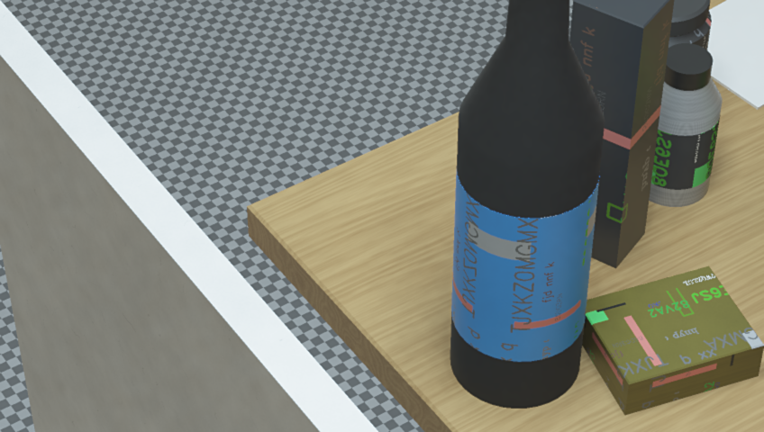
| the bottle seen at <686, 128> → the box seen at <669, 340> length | 0.147m |
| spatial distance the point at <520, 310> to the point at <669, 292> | 0.125m |
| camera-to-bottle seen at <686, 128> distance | 1.205m |
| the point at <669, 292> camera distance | 1.157m |
